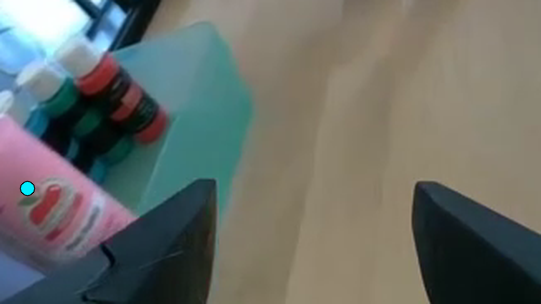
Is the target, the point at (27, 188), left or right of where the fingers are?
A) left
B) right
A)
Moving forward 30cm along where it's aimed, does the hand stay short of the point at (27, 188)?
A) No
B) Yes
A)
